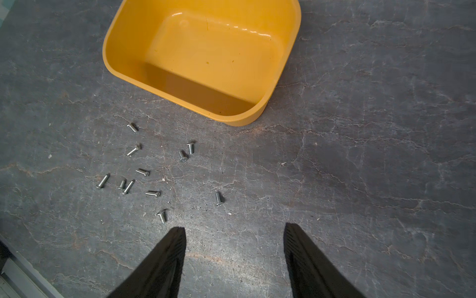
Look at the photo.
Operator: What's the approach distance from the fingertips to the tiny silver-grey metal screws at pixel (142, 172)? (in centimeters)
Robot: The gripper's remaining advance to be level with the tiny silver-grey metal screws at pixel (142, 172) is 14.7 centimeters.
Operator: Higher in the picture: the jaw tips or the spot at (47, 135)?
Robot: In the picture, the spot at (47, 135) appears higher than the jaw tips.
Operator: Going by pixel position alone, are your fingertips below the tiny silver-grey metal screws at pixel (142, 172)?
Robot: Yes.
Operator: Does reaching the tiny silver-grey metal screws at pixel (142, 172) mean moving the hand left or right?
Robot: Measured against the claw, the tiny silver-grey metal screws at pixel (142, 172) lies left.
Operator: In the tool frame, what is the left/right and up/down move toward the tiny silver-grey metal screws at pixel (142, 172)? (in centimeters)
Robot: In the gripper frame, pointing the fingers straight at the tiny silver-grey metal screws at pixel (142, 172) calls for a shift of 14.2 centimeters left and 6.2 centimeters down.
